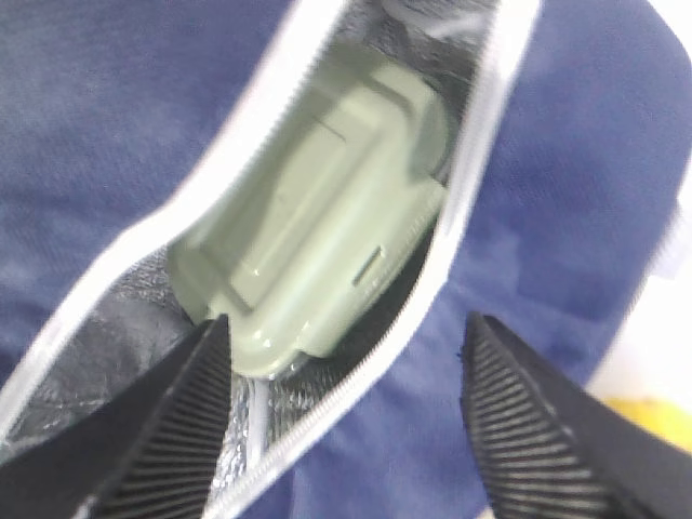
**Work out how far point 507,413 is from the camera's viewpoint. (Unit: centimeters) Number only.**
9.3

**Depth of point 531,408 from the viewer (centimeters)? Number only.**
8.3

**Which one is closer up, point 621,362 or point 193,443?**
point 193,443

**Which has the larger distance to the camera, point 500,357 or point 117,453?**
point 500,357

